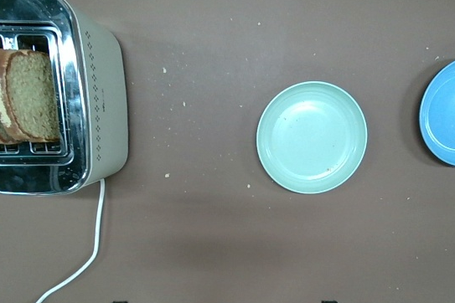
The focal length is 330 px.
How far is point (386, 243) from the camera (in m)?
0.65
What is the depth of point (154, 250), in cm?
62.9
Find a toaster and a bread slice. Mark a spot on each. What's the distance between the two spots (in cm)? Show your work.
Toaster: pixel (19, 16), depth ≈ 37.3 cm
Bread slice: pixel (21, 81), depth ≈ 36.7 cm
Gap in the image plane ≈ 7.8 cm
Depth gap = 37.3 - 36.7 = 0.6 cm
Straight-line distance = √(gap in the image plane² + depth gap²) = √(7.8² + 0.6²) = 7.8 cm
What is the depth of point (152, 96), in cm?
57.0
